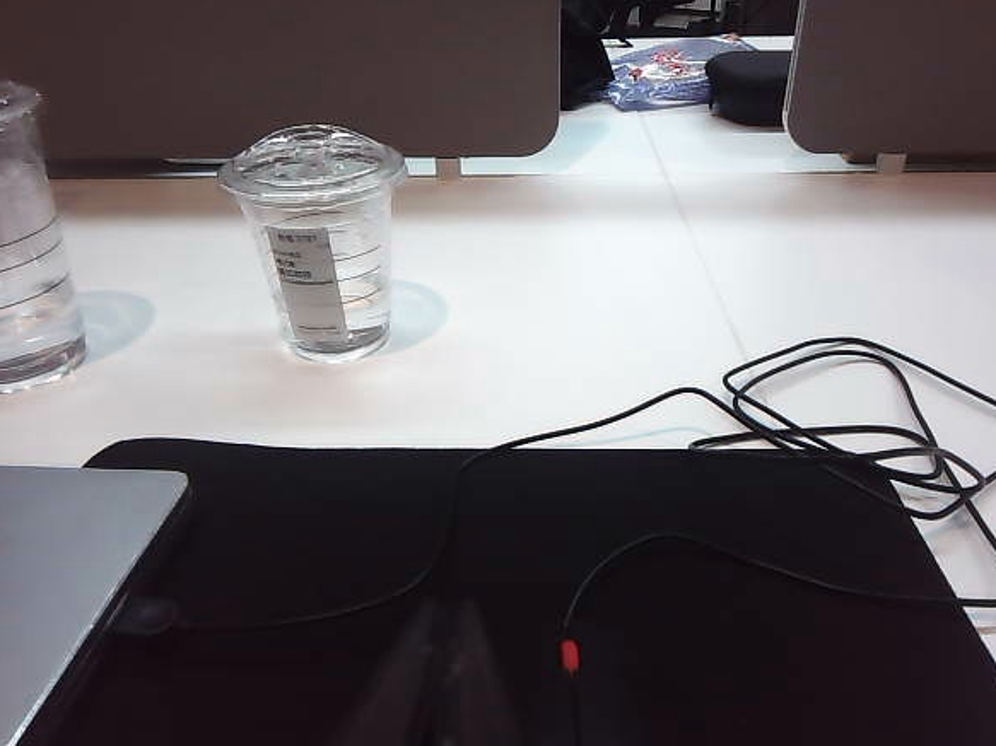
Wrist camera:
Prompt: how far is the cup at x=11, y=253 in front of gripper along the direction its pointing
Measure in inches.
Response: About 11.3 in

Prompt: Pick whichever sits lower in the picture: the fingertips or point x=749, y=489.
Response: The fingertips

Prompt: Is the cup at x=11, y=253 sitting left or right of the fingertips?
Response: Left

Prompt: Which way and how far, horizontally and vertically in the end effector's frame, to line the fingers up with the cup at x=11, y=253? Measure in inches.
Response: 10.0 in to the left, then 3.5 in down

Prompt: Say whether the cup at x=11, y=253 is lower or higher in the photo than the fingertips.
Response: Higher

